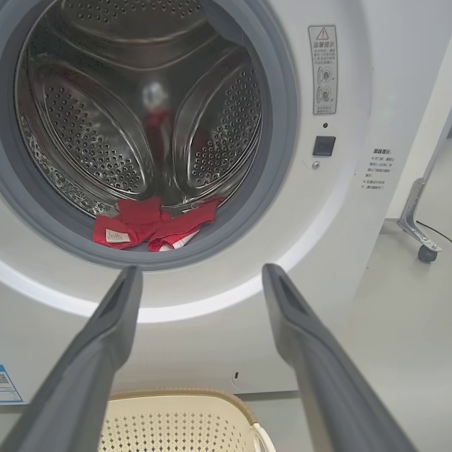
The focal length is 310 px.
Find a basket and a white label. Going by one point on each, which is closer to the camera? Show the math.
Basket: at (159, 419), depth ≈ 42.3 cm
White label: at (320, 32), depth ≈ 25.4 cm
Compare the depths: 25.4 < 42.3
Closer to the camera: white label
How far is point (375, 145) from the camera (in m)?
0.298
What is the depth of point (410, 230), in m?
1.049
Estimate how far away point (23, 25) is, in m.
0.266
